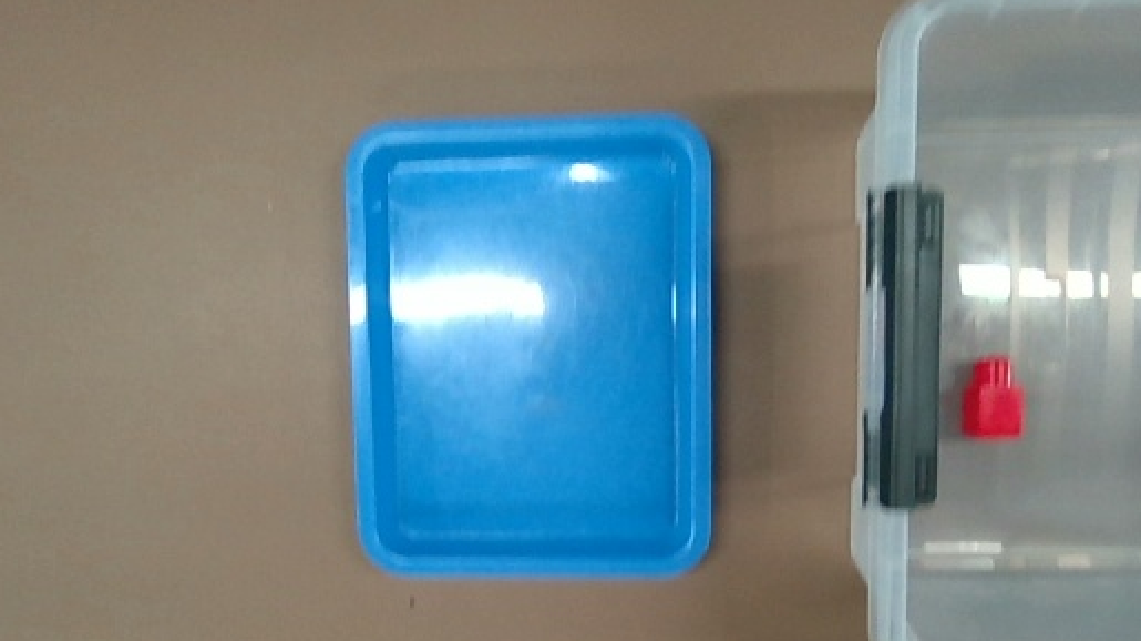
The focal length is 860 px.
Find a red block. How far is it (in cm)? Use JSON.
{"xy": [991, 395], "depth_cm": 60.2}
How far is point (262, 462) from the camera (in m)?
0.67
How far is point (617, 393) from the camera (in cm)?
65.1
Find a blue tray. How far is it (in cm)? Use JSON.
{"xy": [532, 251], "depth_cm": 64.4}
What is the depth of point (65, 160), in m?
0.66
